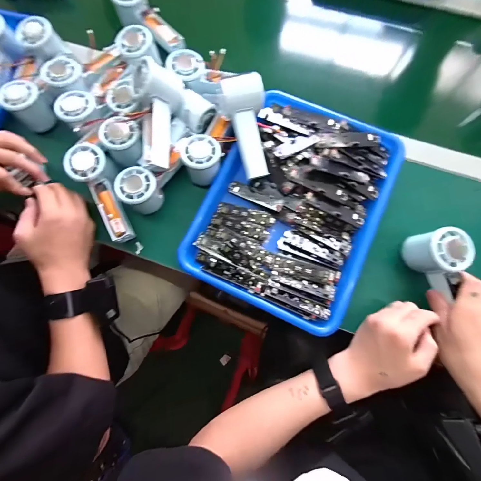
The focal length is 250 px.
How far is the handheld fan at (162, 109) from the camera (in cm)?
37.2
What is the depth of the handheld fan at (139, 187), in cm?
39.1
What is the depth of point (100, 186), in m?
0.363
